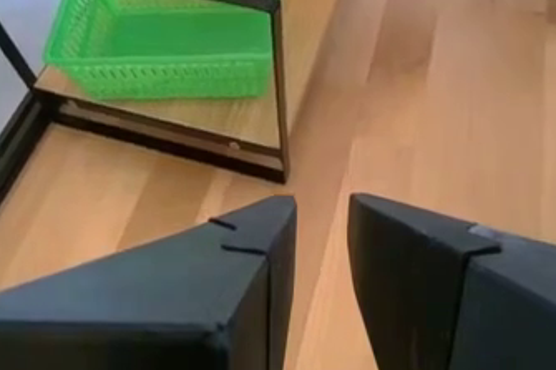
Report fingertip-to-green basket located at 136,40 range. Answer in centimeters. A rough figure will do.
35 centimeters.
